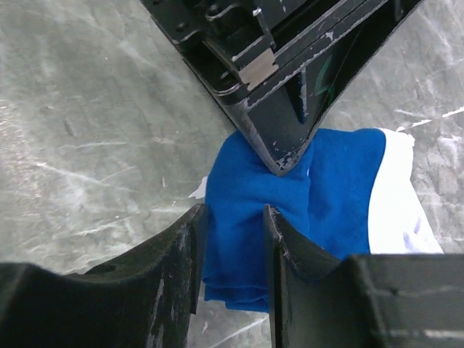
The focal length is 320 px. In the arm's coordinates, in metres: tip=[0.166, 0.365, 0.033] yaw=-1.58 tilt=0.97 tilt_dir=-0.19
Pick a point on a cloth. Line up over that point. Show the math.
Cloth: pixel (345, 196)
Where the gripper would land: (235, 212)
Offset right in the image ≈ 0.060 m
Offset up in the image ≈ 0.008 m
Image right, in the arm's axes = (cos(yaw), sin(yaw)) = (cos(-1.58), sin(-1.58)) = (-0.009, -1.000)
Image up, in the arm's axes = (-sin(yaw), cos(yaw)) = (1.000, -0.009)
Move = offset right · image right + offset up · image up = 0.060 · (-0.009, -1.000) + 0.008 · (1.000, -0.009) = (0.007, -0.060) m
Target = tip + move = (0.166, 0.365) + (0.007, -0.060) = (0.173, 0.305) m
Distance to move = √(0.007² + (-0.060)²) = 0.060 m
Lined up to begin with (within 0.02 m)? 0.060 ≥ 0.02, so no
